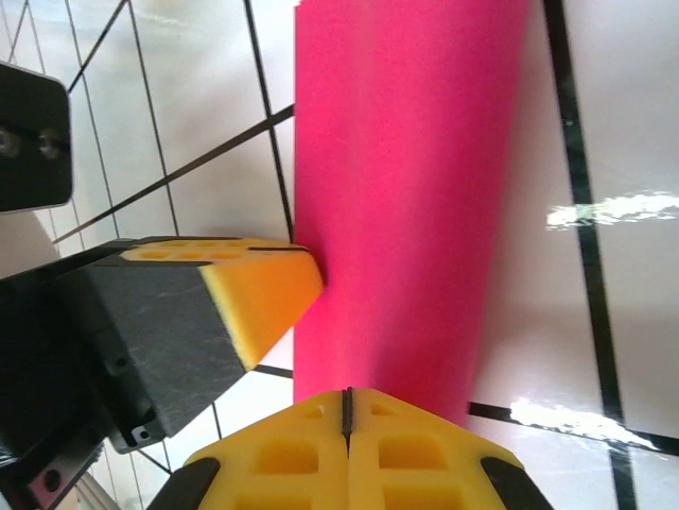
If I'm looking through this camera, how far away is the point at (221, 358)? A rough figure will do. I'd say 13 centimetres.
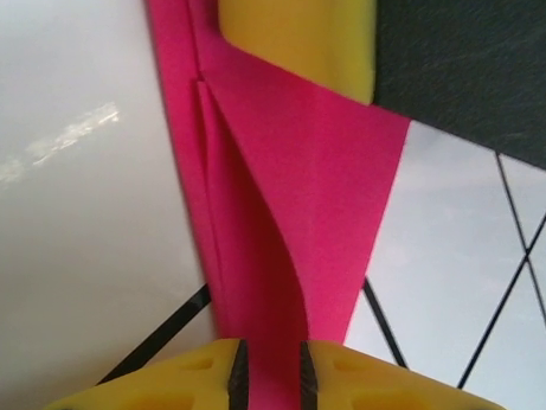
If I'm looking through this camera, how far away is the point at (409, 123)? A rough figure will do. I'd say 14 centimetres.
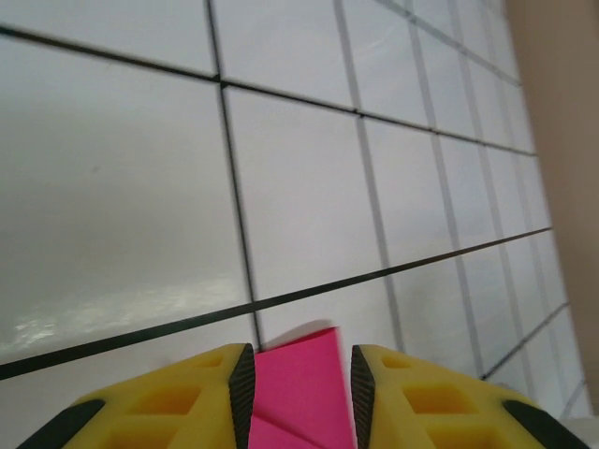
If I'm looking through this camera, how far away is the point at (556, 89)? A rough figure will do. I'd say 53 centimetres.
